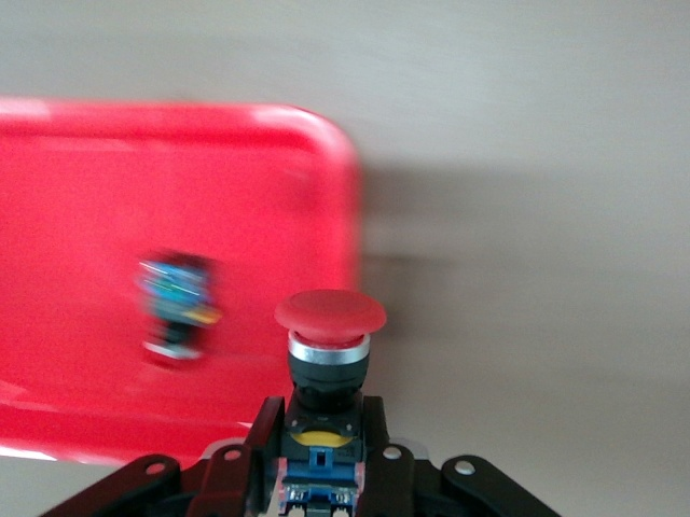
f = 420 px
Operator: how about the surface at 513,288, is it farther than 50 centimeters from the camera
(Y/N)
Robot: N
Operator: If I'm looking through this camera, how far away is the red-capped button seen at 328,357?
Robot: 13.2 centimeters
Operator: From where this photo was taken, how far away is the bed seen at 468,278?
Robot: This image doesn't seem to have a bed in it.
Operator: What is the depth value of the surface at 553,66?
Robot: 23.3 centimeters
